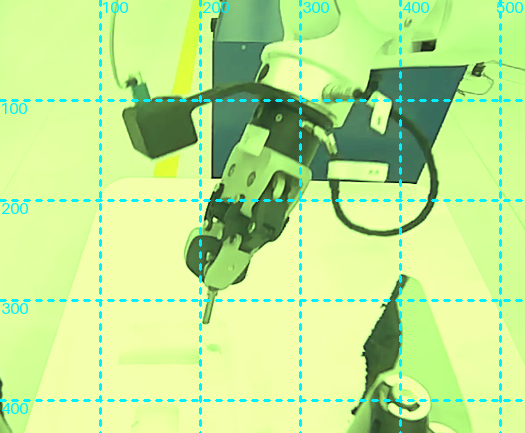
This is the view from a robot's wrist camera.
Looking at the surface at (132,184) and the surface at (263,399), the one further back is the surface at (132,184).
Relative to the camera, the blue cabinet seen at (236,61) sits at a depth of 743 millimetres.
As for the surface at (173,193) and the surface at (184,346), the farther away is the surface at (173,193).
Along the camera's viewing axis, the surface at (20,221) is 1505 millimetres out.
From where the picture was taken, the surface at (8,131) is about 1933 millimetres away.
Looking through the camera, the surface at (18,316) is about 1208 millimetres away.
